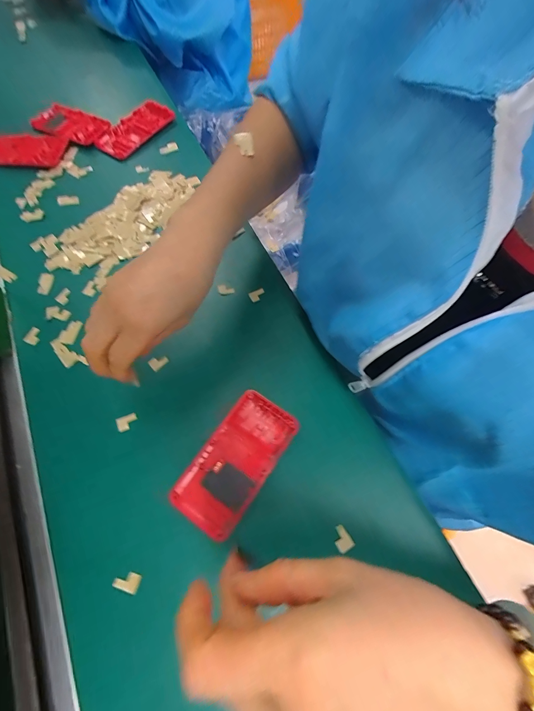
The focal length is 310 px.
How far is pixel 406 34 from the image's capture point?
16.9 centimetres

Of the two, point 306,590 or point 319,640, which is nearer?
point 319,640

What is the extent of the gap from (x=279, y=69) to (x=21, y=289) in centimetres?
36.3

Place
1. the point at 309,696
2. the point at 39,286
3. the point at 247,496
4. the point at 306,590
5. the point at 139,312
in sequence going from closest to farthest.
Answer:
the point at 309,696 < the point at 306,590 < the point at 139,312 < the point at 247,496 < the point at 39,286

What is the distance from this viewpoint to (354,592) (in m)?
0.131

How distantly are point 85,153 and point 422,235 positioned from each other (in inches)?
20.26

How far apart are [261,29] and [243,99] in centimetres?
109.6

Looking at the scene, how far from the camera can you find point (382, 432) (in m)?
0.316

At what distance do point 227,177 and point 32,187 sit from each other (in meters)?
0.352

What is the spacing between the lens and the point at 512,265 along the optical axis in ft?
0.538

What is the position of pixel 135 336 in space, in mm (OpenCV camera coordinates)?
(-97, -14, 231)

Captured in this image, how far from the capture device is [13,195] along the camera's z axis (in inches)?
17.56

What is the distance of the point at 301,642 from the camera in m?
0.113

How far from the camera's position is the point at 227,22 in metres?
0.648

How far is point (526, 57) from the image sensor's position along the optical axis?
12.7 cm

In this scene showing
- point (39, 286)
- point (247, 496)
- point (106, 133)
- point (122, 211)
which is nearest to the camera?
point (247, 496)

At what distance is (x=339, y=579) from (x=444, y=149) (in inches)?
8.82

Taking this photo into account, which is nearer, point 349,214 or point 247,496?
point 349,214

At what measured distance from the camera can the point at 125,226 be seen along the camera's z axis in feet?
1.329

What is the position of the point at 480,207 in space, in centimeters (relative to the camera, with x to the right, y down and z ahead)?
(11.0, -7.7, 16.2)

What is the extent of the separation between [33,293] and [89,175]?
209 mm

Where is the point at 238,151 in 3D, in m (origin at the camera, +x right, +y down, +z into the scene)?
(-0.025, -0.183, 0.282)

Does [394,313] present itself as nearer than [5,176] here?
Yes
